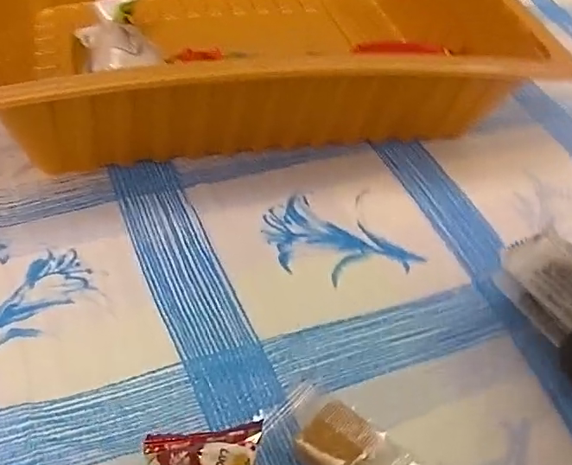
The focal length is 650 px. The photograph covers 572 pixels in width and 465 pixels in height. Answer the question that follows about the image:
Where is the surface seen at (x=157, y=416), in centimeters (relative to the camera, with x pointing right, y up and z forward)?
(-4.1, -5.9, 19.8)

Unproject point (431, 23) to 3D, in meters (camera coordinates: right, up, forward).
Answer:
(0.087, 0.125, 0.364)

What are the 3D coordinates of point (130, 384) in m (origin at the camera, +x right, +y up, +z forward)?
(-0.051, -0.050, 0.205)

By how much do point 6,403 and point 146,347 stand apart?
2.04 inches

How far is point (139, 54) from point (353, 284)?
0.147m

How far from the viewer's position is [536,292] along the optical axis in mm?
210

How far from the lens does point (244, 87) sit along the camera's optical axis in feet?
0.810

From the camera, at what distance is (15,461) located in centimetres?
17.9

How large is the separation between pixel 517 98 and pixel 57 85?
267 mm

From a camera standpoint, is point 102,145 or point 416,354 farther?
point 102,145

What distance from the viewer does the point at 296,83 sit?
0.827ft

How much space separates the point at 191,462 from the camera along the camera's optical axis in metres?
0.147

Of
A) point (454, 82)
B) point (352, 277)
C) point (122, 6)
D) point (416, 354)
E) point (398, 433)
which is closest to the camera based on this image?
point (398, 433)

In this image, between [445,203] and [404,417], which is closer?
[404,417]

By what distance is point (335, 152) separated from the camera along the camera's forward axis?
11.89 inches

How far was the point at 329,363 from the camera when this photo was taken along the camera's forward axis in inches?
8.69

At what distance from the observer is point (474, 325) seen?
24.1cm

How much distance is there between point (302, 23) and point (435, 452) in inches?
10.75

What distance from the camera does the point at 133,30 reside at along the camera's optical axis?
12.08 inches

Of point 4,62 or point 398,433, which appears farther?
point 4,62

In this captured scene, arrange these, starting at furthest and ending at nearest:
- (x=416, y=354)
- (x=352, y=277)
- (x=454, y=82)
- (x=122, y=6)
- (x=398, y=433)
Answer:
(x=122, y=6) > (x=454, y=82) > (x=352, y=277) > (x=416, y=354) > (x=398, y=433)

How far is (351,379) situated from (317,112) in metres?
0.118

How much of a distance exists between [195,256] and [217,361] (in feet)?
0.159
